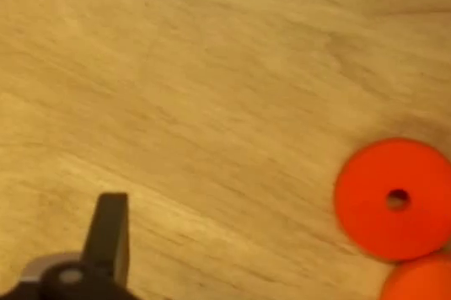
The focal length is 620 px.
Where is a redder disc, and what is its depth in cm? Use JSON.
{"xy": [399, 195], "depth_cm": 19.0}
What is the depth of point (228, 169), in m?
0.203
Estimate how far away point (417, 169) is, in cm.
18.1
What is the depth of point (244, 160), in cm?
20.2
